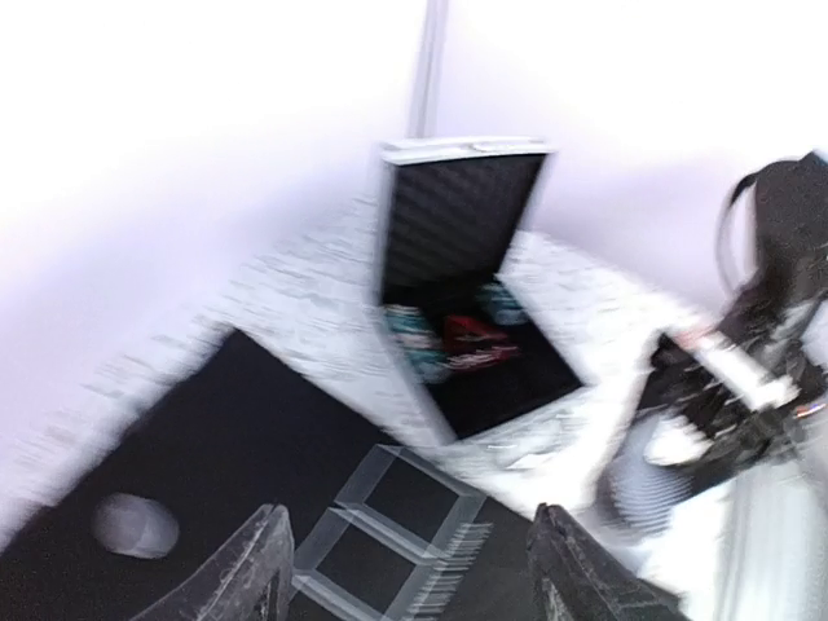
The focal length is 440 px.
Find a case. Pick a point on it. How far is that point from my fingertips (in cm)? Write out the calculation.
Where the fingertips would meet: pixel (411, 527), depth ≈ 9.4 cm
Case: pixel (456, 194), depth ≈ 46.5 cm
Forward = object depth - fingertip depth = 46.5 - 9.4 = 37.1 cm
Right of the fingertips ≈ 5.0 cm
Down from the fingertips ≈ -17.1 cm
Straight-line distance = √(forward² + right² + down²) = √(37.1² + 5.0² + (-17.1)²) = 41.2 cm
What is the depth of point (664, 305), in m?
0.678
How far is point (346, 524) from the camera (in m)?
0.359
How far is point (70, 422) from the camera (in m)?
0.377
